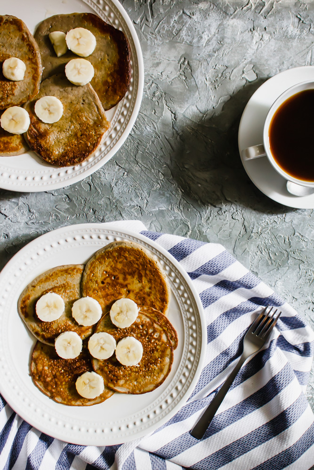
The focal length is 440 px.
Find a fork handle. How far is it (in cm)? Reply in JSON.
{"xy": [216, 401], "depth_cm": 55.2}
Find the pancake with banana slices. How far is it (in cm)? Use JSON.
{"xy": [100, 58], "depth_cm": 50.3}
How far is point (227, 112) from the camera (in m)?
0.558
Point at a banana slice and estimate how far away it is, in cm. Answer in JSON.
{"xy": [81, 42], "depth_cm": 48.8}
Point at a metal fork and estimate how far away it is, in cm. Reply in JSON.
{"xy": [248, 350], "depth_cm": 55.7}
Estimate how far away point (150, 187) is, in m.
0.559
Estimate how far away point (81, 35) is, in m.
0.489
